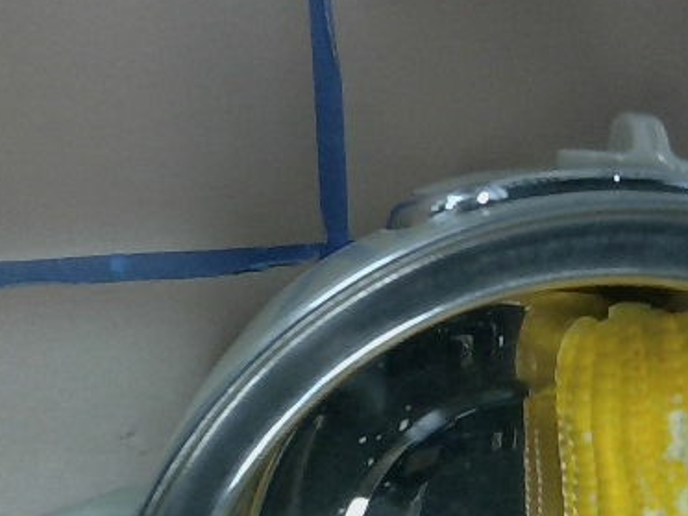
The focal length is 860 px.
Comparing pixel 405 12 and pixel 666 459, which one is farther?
pixel 405 12

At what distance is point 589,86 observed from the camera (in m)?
0.312

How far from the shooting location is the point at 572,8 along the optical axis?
1.024ft

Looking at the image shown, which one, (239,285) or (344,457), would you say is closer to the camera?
(344,457)

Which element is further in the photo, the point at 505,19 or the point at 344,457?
the point at 505,19

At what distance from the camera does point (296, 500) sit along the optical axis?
0.264 metres

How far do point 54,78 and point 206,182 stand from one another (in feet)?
0.207

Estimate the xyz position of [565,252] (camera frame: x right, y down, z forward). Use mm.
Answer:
(47, -1, 181)

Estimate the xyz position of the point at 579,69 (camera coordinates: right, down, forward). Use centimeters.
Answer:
(8.5, -6.8, 31.2)

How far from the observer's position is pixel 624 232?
0.592ft

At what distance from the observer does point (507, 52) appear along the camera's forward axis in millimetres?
312

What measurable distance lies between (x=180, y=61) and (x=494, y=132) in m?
0.114

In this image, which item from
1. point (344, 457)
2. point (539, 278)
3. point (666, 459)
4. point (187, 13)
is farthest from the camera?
point (187, 13)

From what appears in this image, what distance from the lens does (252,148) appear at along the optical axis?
0.312m

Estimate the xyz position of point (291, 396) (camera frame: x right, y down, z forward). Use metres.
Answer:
(-0.011, 0.030, 0.183)

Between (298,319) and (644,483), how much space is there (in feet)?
0.338

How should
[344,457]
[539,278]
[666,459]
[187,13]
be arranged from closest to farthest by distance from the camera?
[539,278], [666,459], [344,457], [187,13]

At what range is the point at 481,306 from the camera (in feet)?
0.608

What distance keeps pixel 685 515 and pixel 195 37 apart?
223 millimetres

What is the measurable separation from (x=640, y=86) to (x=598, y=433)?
0.150 metres

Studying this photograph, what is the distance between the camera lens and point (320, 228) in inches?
12.32

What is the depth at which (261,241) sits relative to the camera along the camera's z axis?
312 mm

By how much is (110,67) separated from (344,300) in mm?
172
